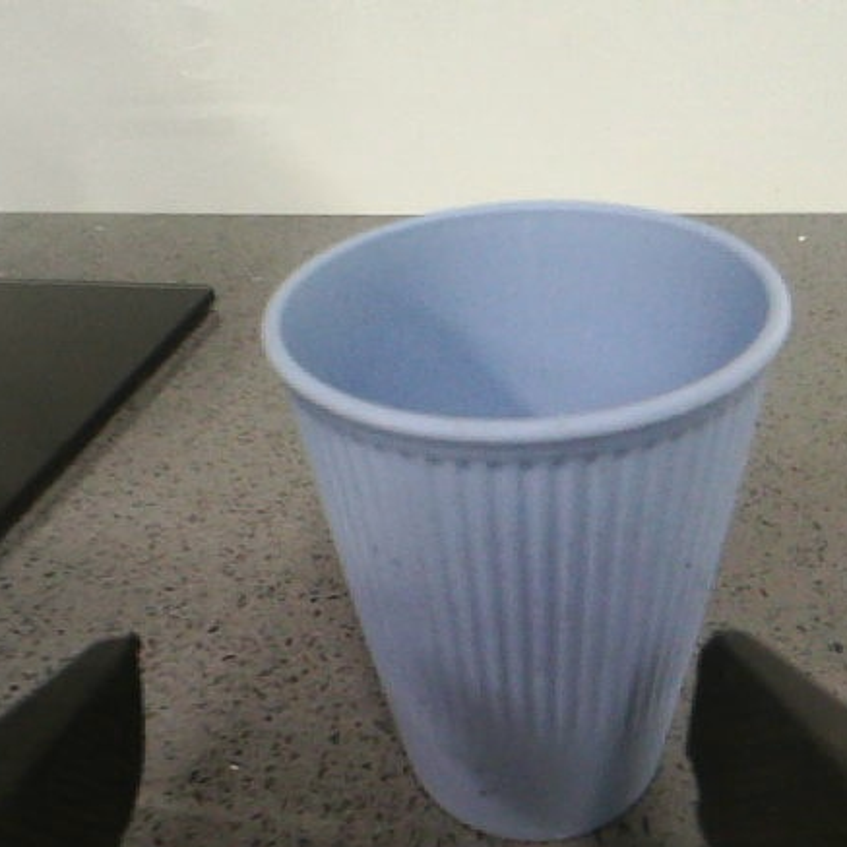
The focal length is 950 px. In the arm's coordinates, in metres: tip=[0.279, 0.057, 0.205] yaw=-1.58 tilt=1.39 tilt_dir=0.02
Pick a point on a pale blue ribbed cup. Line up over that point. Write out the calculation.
Pale blue ribbed cup: pixel (526, 382)
Where the gripper would land: below the picture
Offset right in the picture: about 0.019 m
Offset up in the picture: about 0.094 m
Picture right, in the arm's axes = (cos(yaw), sin(yaw)) = (cos(-1.58), sin(-1.58)) = (-0.009, -1.000)
Picture up, in the arm's axes = (-sin(yaw), cos(yaw)) = (1.000, -0.009)
Move = offset right * picture right + offset up * picture up = 0.019 * (-0.009, -1.000) + 0.094 * (1.000, -0.009) = (0.094, -0.020) m
Target = tip + move = (0.279, 0.057) + (0.094, -0.020) = (0.373, 0.037) m
Distance to move = sqrt(0.094^2 + (-0.020)^2) = 0.096 m
Lined up already (within 0.02 m)? 0.096 >= 0.02, so no
